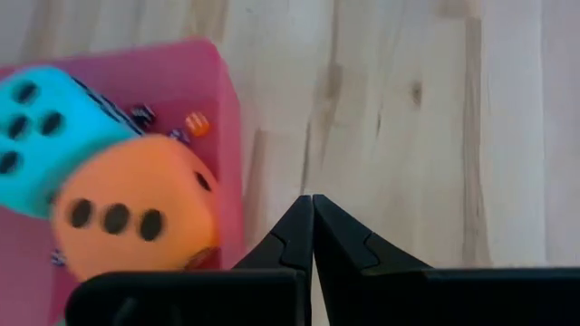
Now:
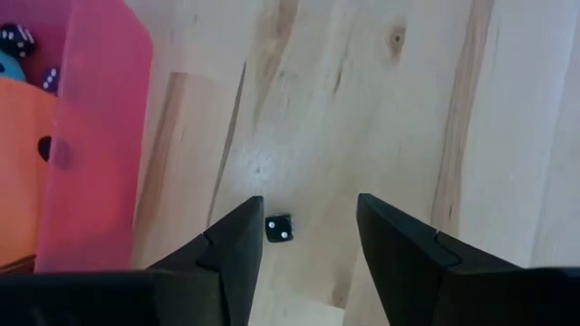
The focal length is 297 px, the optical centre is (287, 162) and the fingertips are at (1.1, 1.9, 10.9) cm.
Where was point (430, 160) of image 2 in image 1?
[455, 181]
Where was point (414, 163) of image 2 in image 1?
[444, 184]
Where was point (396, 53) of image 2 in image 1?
[418, 103]
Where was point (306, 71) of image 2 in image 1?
[355, 122]
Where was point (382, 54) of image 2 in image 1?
[409, 104]
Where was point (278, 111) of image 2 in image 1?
[338, 155]
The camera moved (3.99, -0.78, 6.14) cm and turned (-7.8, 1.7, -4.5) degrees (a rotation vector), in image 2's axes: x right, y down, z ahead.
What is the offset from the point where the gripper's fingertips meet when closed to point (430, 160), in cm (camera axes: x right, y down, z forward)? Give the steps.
Same point in image 1: (455, 181)
Lens distortion: small, but there's too little parallax to triangulate reliably
Depth by eye: about 16.3 cm
Right of the camera = (x - centre x) * depth / focal length = (430 - 287) * 16.3 / 297 = 7.8 cm
Down from the camera = (y - centre y) * depth / focal length = (160 - 162) * 16.3 / 297 = -0.1 cm
From the fingertips = (right, down, depth) - fingertips = (7.8, -0.1, 16.3) - (1.1, 1.9, 10.9) = (6.7, -2.0, 5.4) cm
Between the fingers? no
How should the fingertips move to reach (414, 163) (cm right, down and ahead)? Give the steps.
Same point in image 1: (444, 184)
Lens distortion: small, but there's too little parallax to triangulate reliably
Depth by eye: about 16.4 cm
Right of the camera = (x - centre x) * depth / focal length = (414 - 287) * 16.4 / 297 = 7.0 cm
Down from the camera = (y - centre y) * depth / focal length = (163 - 162) * 16.4 / 297 = 0.1 cm
From the fingertips = (right, down, depth) - fingertips = (7.0, 0.1, 16.4) - (1.1, 1.9, 10.9) = (5.9, -1.8, 5.5) cm
Between the fingers? no
